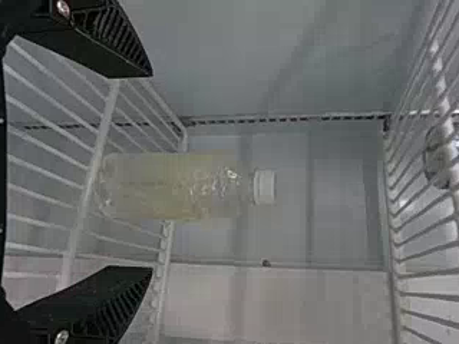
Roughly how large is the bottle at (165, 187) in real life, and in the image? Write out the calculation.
Actual span ≈ 15.1 cm
Opposite edges: (96, 187), (274, 187)
Span in the image = 274 - 96 = 178 px
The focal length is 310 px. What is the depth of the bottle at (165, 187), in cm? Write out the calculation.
Depth = focal length · actual span / span in the image = 310 · 15.1 / 178 = 26.3 cm
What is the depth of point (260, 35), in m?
0.282
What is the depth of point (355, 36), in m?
0.279
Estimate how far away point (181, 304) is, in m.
0.376
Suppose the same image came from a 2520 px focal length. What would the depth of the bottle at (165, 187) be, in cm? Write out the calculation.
Depth = focal length · actual span / span in the image = 2520 · 15.1 / 178 = 213.8 cm
